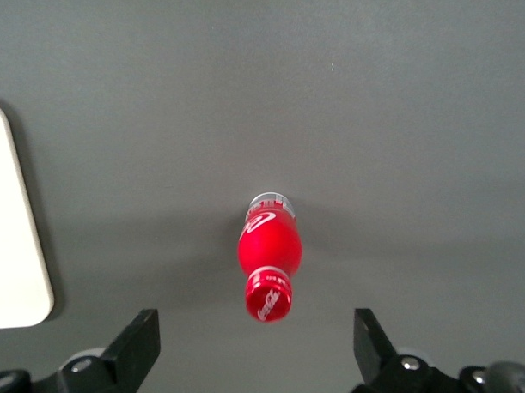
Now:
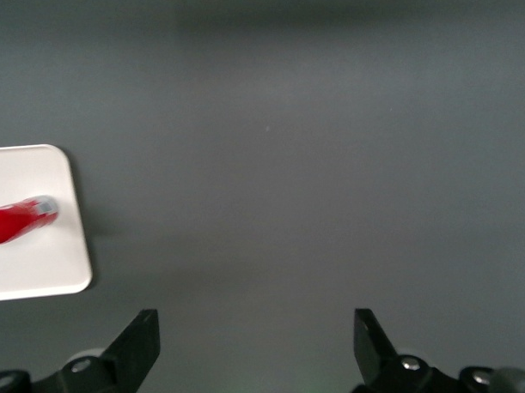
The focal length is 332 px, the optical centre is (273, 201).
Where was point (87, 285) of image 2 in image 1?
[48, 313]
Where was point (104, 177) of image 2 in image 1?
[66, 147]
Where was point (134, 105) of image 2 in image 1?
[109, 25]
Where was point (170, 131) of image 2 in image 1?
[170, 70]
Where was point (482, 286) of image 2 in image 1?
out of view
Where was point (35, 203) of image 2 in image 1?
out of view
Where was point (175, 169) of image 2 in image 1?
[179, 135]
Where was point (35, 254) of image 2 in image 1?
out of view
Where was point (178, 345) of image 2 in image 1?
out of view
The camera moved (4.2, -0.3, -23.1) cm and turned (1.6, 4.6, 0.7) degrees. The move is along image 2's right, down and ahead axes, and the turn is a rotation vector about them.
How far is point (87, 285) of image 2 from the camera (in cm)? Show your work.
Same point in image 1: (48, 313)
Lens distortion: small
Corrected for the turn = (48, 313) rotated by (-1.6, -4.6, -0.7) degrees = (6, 334)
Disparity in x = 6 - 87 = -81 px
Pixels from centre = 6 - 273 = -267 px
Depth = (focal length * move right - pixels from centre * move ahead) / disparity = (332 * 4.2 - (-267) * (-23.1)) / (-81) = (1394.4 - 6167.7) / (-81) = -4773.3 / (-81) = 58.9 cm
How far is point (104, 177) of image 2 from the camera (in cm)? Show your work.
Same point in image 1: (66, 147)
Lens distortion: small
Corrected for the turn = (66, 147) rotated by (-1.6, -4.6, -0.7) degrees = (27, 157)
Disparity in x = 27 - 104 = -77 px
Pixels from centre = 27 - 273 = -246 px
Depth = (focal length * move right - pixels from centre * move ahead) / disparity = (332 * 4.2 - (-246) * (-23.1)) / (-77) = (1394.4 - 5682.6) / (-77) = -4288.2 / (-77) = 55.7 cm
